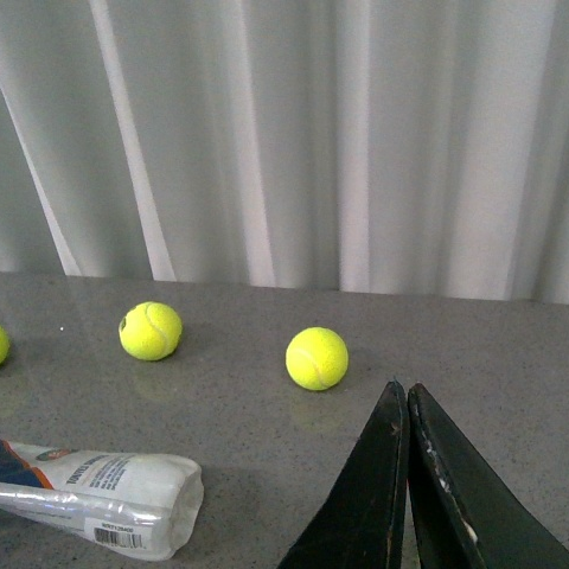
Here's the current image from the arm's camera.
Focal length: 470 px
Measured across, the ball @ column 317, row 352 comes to 7 centimetres.
